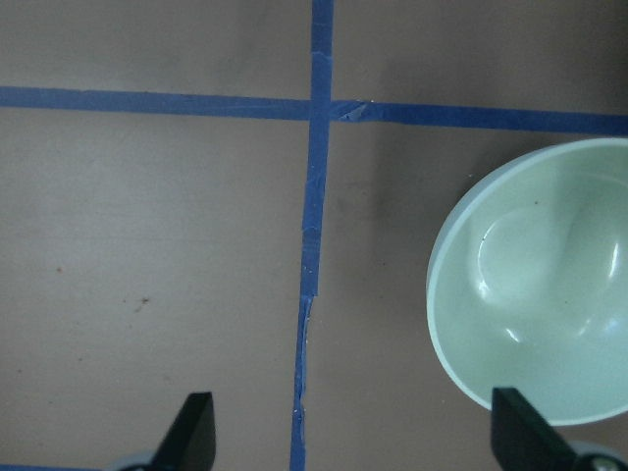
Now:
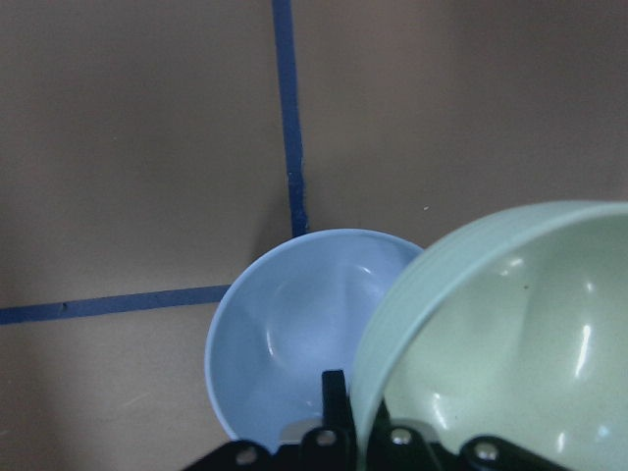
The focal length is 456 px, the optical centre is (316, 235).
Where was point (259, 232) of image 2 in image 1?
out of view
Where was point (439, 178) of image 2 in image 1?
out of view
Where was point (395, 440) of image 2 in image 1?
on the gripper
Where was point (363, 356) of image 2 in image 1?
moved
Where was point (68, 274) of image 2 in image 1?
out of view
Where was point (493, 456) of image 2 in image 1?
on the gripper
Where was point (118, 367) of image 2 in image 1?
out of view
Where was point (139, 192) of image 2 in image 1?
out of view
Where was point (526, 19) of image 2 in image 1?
out of view
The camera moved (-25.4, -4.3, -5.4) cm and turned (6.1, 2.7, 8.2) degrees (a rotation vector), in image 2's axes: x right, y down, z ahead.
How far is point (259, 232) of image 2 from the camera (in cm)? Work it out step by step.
In image 1: out of view, so can't triangulate
Depth ≈ 26.5 cm
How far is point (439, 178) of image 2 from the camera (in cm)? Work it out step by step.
In image 1: out of view, so can't triangulate
Depth ≈ 26.7 cm
